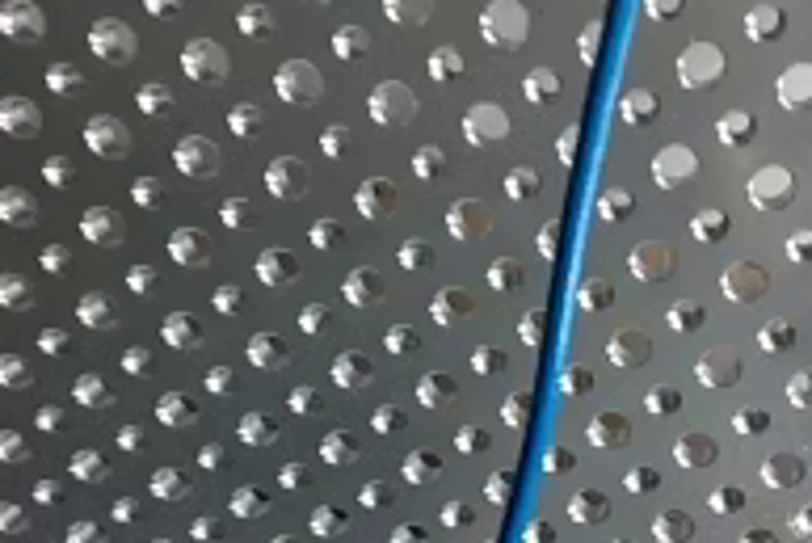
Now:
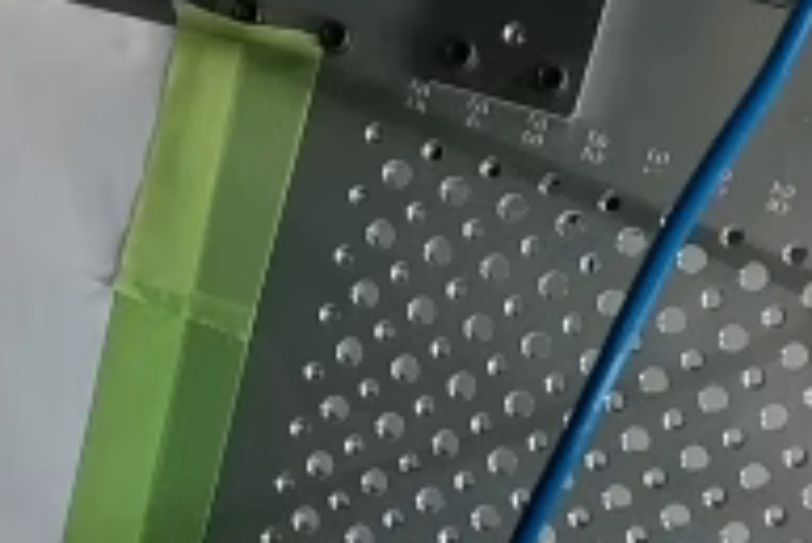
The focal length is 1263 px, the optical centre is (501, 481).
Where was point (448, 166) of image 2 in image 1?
out of view
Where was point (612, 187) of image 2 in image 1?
out of view
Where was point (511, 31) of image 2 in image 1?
out of view
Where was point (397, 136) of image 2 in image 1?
out of view
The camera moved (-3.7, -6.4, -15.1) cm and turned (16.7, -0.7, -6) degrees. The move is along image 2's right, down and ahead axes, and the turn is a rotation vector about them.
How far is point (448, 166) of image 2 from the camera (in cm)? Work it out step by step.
Same point in image 1: out of view, so can't triangulate
Estimated depth ~ 40.9 cm
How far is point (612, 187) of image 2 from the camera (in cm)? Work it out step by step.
Same point in image 1: out of view, so can't triangulate
Estimated depth ~ 40.0 cm
